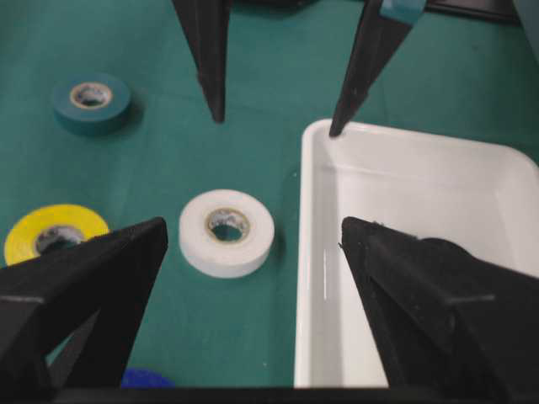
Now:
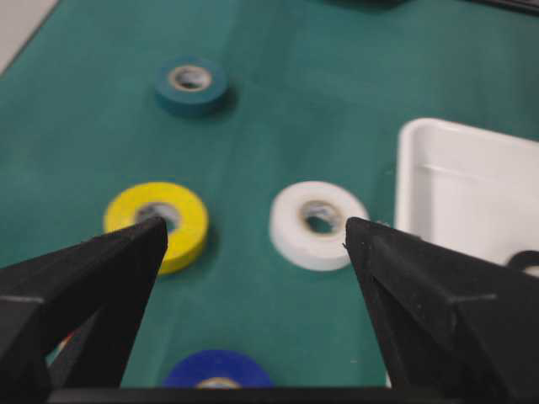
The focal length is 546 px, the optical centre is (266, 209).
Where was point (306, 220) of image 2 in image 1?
[214, 229]
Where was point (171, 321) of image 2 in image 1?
hidden
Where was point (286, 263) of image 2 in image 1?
[196, 273]
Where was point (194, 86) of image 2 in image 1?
[96, 103]
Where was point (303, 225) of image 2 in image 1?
[211, 235]
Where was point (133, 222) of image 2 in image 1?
[34, 248]
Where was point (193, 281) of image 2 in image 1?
hidden
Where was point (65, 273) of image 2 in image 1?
on the gripper
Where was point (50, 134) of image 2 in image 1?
out of view
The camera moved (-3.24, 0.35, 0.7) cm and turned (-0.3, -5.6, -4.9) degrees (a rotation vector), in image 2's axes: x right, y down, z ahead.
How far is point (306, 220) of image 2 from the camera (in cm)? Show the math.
In image 1: (214, 229)
Lens distortion: small
With the camera's turn undone = (214, 229) rotated by (0.3, 5.6, 4.9) degrees = (266, 224)
Parallax in x = 266 - 306 = -40 px
Pixels from centre = 266 - 266 = 0 px
Depth = (focal length × move right - pixels from centre × move ahead) / parallax = (546 × (-3.24) - 0 × 0.7) / (-40) = (-1769.04 - 0) / (-40) = -1769.04 / (-40) = 44.2 cm
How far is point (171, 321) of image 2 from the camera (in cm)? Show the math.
In image 1: hidden, so can't triangulate
Estimated depth ≈ 38.0 cm
